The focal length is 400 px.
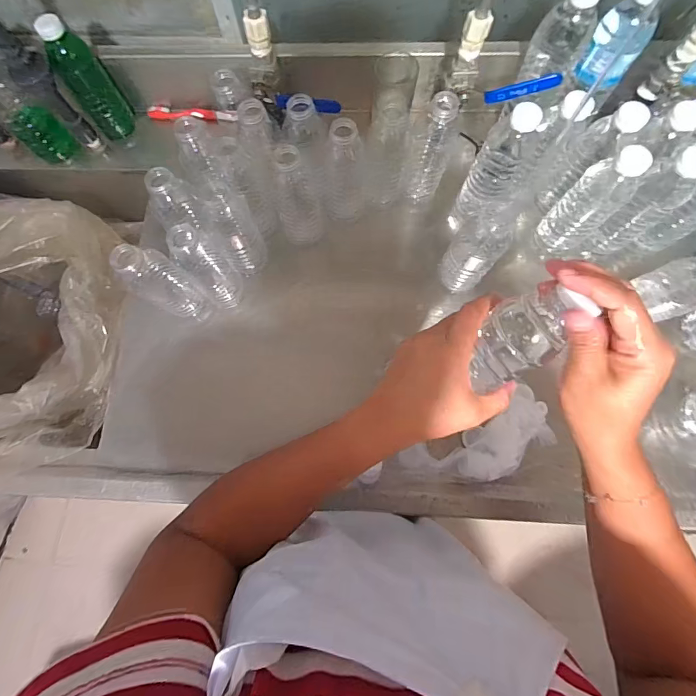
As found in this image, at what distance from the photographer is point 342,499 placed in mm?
488

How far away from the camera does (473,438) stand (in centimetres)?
51.5

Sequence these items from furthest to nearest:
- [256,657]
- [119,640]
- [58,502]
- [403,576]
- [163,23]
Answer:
1. [58,502]
2. [163,23]
3. [403,576]
4. [119,640]
5. [256,657]

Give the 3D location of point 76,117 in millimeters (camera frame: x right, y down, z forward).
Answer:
(-418, -356, 560)

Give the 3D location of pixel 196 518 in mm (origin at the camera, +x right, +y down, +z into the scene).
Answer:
(-132, 145, 352)

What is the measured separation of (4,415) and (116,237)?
0.31 metres

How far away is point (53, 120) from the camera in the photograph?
0.57 m

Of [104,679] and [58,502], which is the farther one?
[58,502]

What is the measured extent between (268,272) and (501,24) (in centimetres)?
50.8

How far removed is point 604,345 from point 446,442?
0.953 feet

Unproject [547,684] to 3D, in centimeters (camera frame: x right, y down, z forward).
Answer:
(11.1, 18.7, 24.8)

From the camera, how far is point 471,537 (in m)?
1.30

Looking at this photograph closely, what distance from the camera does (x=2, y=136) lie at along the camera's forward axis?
0.60 meters

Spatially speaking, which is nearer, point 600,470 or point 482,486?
point 600,470

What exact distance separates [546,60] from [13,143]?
2.732ft

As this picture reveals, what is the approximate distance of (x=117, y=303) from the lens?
2.034 ft

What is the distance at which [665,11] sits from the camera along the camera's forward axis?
0.54 metres

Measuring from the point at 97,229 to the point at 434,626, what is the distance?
67.0 centimetres

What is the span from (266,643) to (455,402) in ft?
0.66

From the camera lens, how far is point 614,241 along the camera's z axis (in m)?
0.56

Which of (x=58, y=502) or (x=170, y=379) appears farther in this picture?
(x=58, y=502)

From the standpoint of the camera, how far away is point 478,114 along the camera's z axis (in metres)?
0.63

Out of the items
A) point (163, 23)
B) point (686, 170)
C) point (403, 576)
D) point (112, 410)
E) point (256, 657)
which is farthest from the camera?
point (163, 23)
